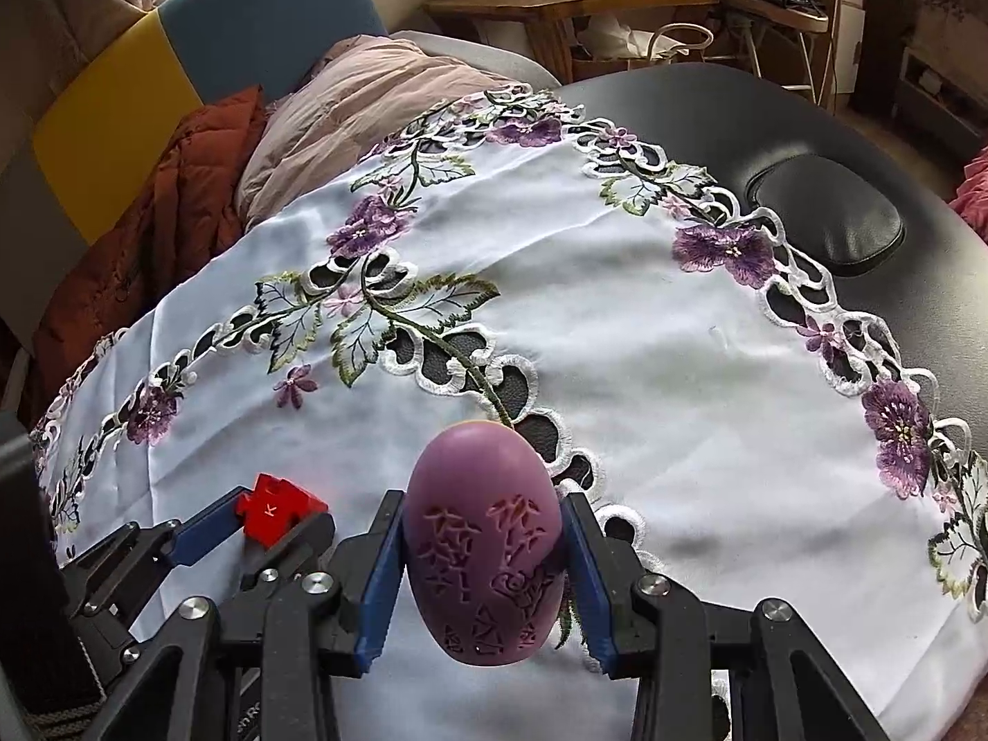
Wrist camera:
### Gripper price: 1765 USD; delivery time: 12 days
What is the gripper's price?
The gripper's price is 1765 USD.

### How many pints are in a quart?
2 pints

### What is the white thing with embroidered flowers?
A tablecloth

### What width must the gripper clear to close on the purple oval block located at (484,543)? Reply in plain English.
Approximately 4.1cm.

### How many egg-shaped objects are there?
There is one egg-shaped object.

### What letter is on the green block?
The block with a letter on it is red, not green, and the letter is K.

